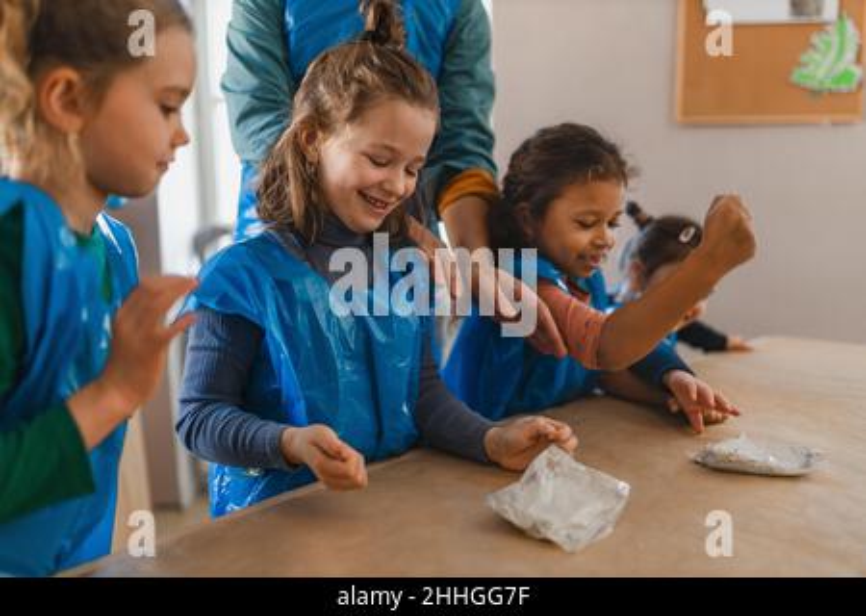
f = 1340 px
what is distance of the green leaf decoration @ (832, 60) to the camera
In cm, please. 270.1 centimeters
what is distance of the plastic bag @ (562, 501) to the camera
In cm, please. 126.6 centimeters
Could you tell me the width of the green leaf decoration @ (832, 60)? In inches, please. 6.3 inches
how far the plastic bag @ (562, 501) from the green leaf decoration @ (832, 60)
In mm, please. 1730 millimeters
